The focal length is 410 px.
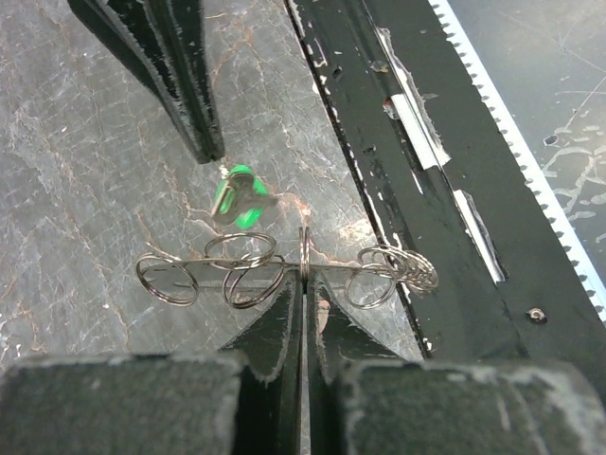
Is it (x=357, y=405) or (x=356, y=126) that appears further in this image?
(x=356, y=126)

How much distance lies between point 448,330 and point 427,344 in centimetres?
1.7

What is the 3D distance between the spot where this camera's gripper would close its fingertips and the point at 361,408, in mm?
117

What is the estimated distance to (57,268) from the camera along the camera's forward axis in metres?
0.33

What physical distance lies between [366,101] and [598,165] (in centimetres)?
17.9

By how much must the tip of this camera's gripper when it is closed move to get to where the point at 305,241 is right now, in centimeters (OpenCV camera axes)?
(0.1, -0.9, 15.2)

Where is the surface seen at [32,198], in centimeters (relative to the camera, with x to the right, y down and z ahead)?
(-23.0, -2.5, 35.1)

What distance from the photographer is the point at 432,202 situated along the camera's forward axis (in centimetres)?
30.3

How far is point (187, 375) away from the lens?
0.03 meters

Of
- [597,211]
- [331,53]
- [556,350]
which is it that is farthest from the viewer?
[331,53]

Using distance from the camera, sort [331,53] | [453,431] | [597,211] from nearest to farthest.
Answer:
[453,431] < [597,211] < [331,53]

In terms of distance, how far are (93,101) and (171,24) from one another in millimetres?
298

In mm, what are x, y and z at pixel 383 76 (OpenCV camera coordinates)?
(68, -126, 338)

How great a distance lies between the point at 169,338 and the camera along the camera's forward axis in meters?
0.30

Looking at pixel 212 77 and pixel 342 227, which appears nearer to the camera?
pixel 342 227

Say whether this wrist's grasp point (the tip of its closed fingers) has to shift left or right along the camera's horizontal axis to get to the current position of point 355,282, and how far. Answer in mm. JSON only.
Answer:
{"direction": "right", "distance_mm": 37}

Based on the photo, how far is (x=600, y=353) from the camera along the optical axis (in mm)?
256

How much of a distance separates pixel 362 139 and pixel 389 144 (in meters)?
0.02

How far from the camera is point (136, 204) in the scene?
33.6 centimetres

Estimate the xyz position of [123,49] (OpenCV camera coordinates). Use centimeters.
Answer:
(-6.6, -6.5, 15.1)

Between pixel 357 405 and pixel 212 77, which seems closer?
pixel 357 405

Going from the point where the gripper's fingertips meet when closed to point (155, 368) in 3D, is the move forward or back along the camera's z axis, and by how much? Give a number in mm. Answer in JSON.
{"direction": "back", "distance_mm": 115}

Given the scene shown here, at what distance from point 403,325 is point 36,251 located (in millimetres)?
297

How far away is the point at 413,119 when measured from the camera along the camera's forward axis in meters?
0.32

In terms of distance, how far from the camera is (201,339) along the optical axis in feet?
0.98

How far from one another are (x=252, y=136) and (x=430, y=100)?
147mm

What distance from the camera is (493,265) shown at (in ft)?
0.92
